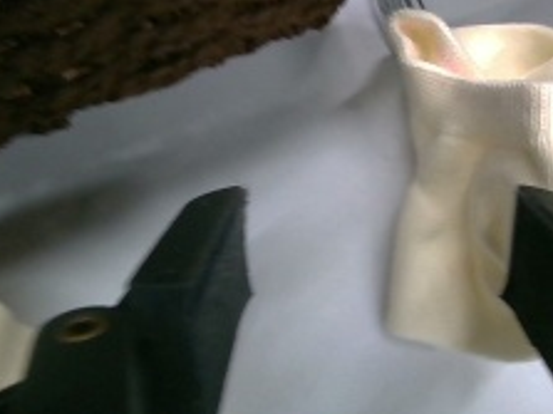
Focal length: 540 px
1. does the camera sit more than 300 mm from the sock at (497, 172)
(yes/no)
no
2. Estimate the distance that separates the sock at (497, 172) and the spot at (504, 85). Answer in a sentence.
They're about 19 mm apart.
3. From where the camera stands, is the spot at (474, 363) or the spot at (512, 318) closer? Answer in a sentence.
The spot at (512, 318) is closest.
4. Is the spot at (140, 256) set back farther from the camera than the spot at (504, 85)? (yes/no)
yes
